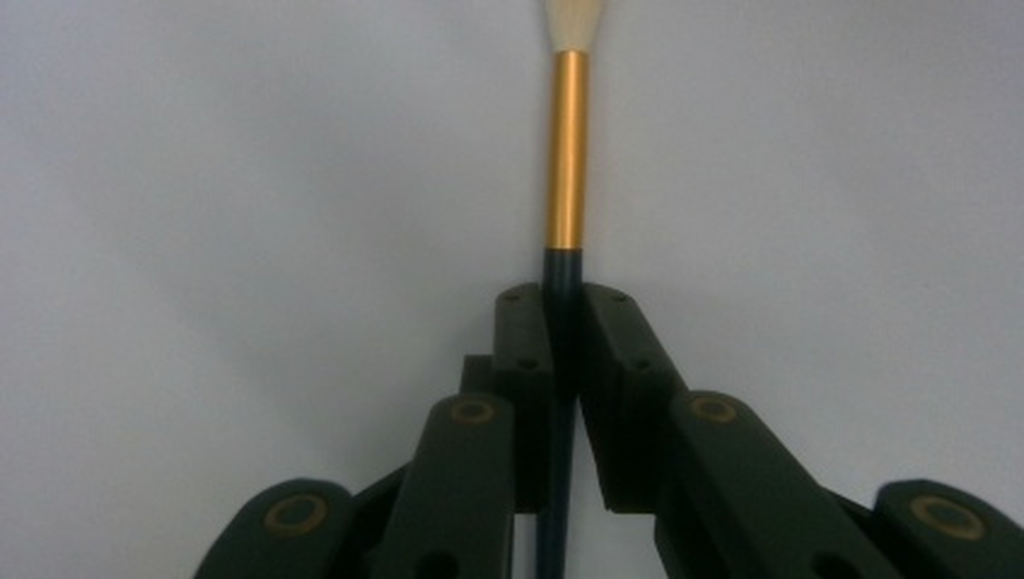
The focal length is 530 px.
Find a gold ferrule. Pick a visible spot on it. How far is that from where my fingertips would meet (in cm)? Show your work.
Where the fingertips would meet: at (552, 319), depth ~ 11.2 cm
Gold ferrule: at (566, 177), depth ~ 10.4 cm
Ahead = object depth - fingertip depth = 10.4 - 11.2 = -0.8 cm
Right of the fingertips ~ 0.2 cm
Down from the fingertips ~ -2.9 cm
Straight-line distance = sqrt(ahead**2 + right**2 + down**2) = sqrt((-0.8)**2 + 0.2**2 + (-2.9)**2) = 3.0 cm
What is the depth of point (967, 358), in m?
0.114
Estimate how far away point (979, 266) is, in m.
0.110
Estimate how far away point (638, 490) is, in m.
0.076
